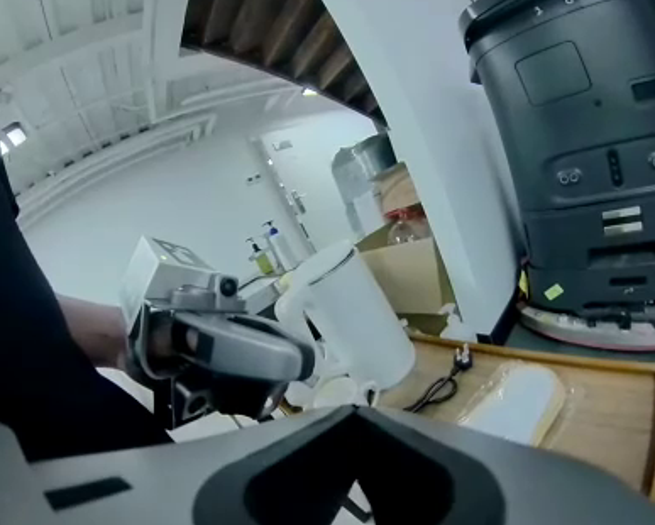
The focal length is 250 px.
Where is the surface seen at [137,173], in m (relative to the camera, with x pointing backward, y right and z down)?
(-2.646, -2.206, -1.050)

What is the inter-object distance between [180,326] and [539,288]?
0.91m

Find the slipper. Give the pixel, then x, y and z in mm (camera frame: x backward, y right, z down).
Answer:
(522, 403), at (-230, 234, 171)

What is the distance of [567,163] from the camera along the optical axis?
44.7 centimetres

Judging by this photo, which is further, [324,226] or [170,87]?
[324,226]

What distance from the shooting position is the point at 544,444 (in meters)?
0.19

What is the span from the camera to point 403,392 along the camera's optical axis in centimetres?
40.4

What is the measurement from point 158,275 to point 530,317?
96.4 centimetres

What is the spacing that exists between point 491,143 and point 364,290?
0.89 metres

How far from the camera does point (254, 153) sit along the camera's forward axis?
3277 millimetres

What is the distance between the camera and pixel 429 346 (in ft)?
1.54

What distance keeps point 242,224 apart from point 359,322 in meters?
3.02

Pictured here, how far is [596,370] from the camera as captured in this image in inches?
8.22

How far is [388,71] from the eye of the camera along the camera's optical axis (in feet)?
1.97

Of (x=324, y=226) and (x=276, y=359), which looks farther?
(x=324, y=226)

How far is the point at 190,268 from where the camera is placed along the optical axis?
21.6cm

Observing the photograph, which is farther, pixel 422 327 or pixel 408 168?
pixel 422 327

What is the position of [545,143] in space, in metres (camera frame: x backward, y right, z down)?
(-0.474, 0.522, -0.311)
